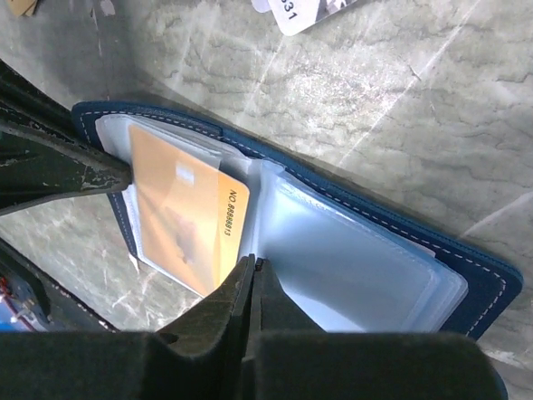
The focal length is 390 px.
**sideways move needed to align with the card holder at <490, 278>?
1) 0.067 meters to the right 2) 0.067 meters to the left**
1

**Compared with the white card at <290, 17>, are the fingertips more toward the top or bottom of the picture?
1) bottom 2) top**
1

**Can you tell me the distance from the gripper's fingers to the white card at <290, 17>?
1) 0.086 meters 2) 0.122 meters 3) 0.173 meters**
1

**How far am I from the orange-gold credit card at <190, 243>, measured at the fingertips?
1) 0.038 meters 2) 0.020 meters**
1

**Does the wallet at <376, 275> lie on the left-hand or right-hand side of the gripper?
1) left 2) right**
2

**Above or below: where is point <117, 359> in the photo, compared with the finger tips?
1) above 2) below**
2

